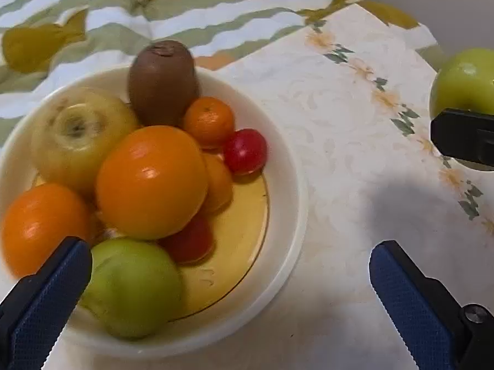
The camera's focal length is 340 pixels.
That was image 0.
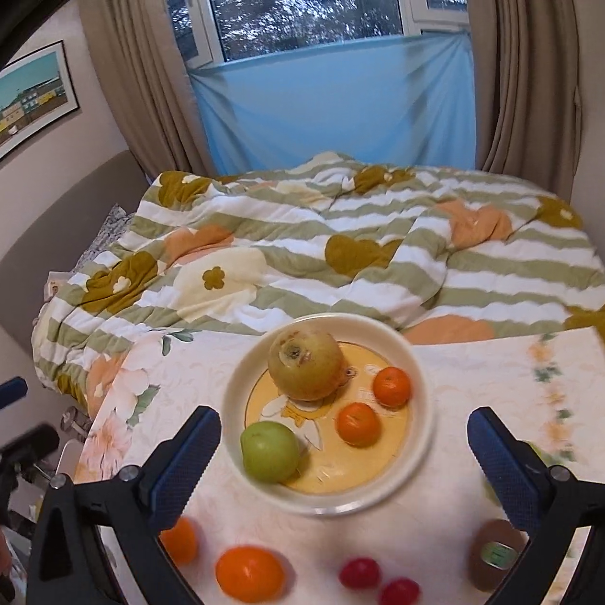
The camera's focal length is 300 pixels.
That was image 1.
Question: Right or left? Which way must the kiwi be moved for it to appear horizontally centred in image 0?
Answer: right

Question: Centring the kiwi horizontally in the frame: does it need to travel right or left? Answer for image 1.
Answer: left

